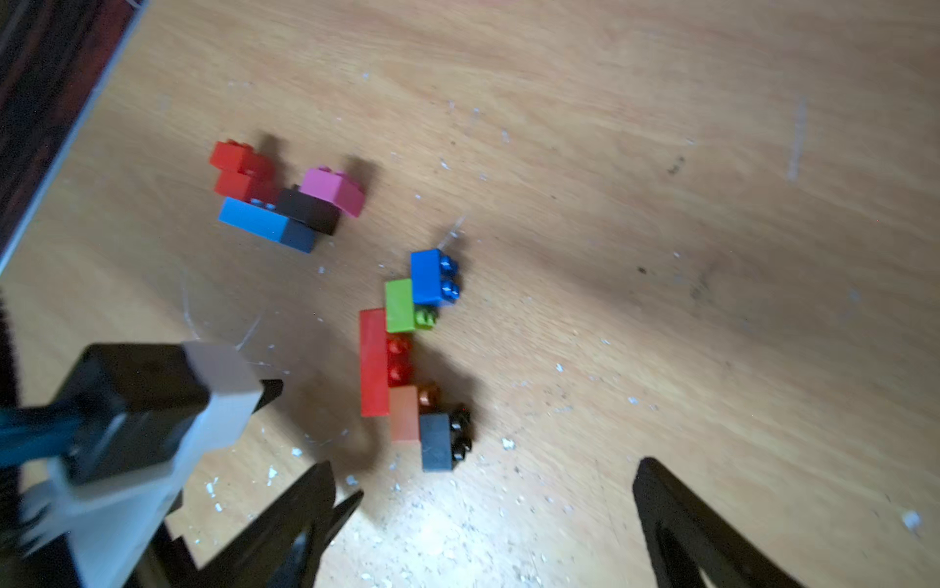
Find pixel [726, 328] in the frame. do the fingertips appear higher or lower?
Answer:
lower
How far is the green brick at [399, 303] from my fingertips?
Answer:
approx. 0.139 meters
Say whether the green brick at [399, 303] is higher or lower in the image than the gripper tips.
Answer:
higher
